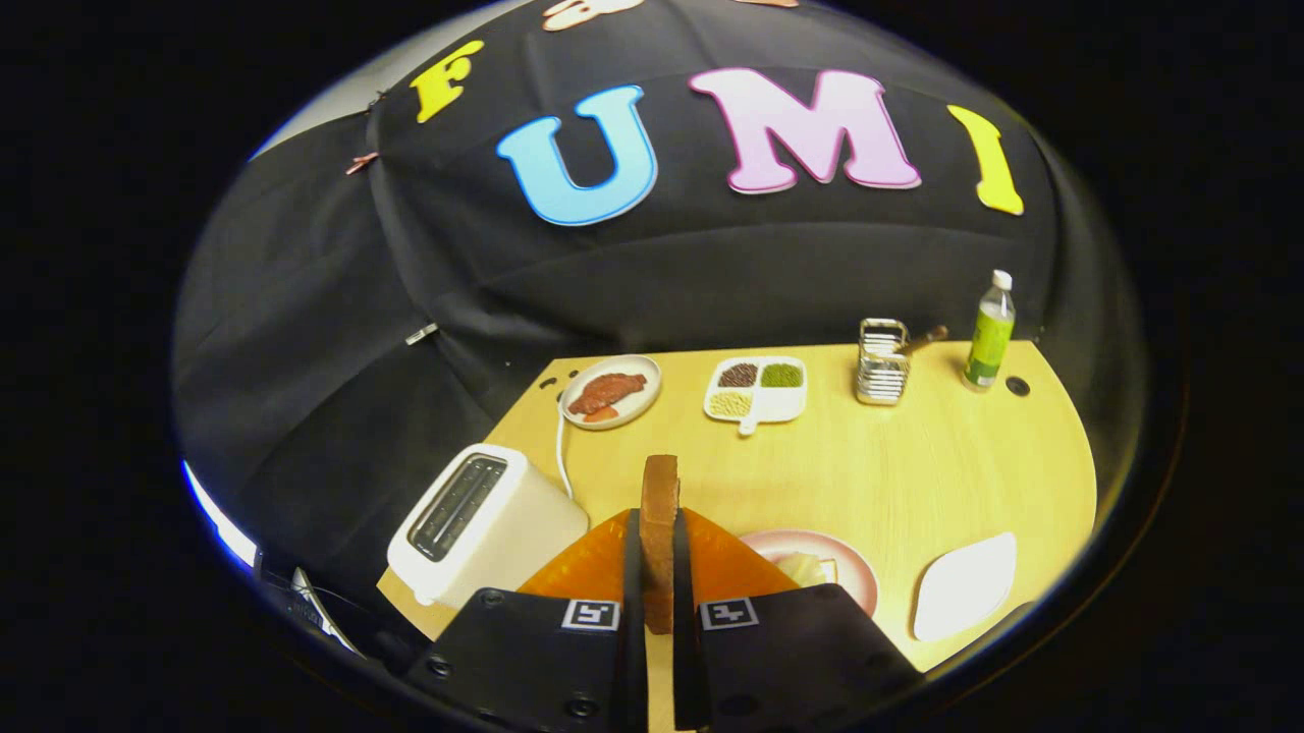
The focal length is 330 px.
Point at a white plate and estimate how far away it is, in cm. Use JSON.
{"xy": [627, 364], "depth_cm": 72.4}
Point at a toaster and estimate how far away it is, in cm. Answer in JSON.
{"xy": [491, 522], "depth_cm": 24.8}
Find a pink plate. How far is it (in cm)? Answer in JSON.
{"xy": [776, 543], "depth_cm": 29.5}
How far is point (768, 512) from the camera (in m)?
0.352
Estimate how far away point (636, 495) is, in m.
0.432
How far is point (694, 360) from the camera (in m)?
0.716
